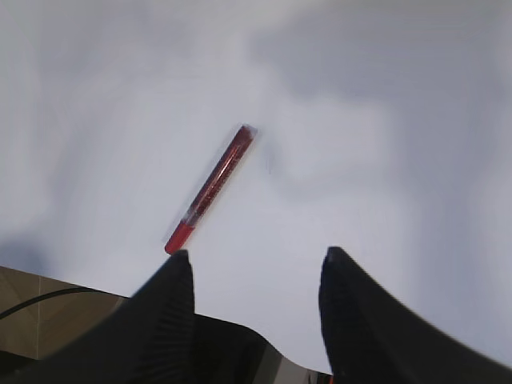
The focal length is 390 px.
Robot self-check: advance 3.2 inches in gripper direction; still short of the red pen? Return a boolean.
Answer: true
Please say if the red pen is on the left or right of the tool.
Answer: Left, no doubt.
